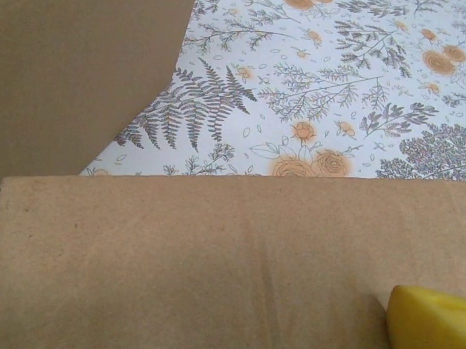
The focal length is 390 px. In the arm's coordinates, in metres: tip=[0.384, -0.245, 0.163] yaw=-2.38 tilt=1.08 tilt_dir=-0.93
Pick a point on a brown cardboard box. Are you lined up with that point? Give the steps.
Brown cardboard box: pixel (126, 276)
Where the gripper would land, going straight down: (191, 312)
Gap right in the picture: about -0.017 m
Gap up in the picture: about 0.004 m
Picture right, in the arm's axes = (cos(yaw), sin(yaw)) = (cos(-2.38), sin(-2.38)) = (-0.724, -0.690)
Picture up, in the arm's axes = (-sin(yaw), cos(yaw)) = (0.690, -0.724)
Move = gap right * picture right + gap up * picture up = -0.017 * (-0.724, -0.690) + 0.004 * (0.690, -0.724) = (0.015, 0.009) m
Goal = tip + move = (0.384, -0.245) + (0.015, 0.009) = (0.399, -0.236) m
Length of the move = sqrt(0.015^2 + 0.009^2) = 0.017 m
Lined up (within 0.02 m)? 0.017 < 0.02, so yes
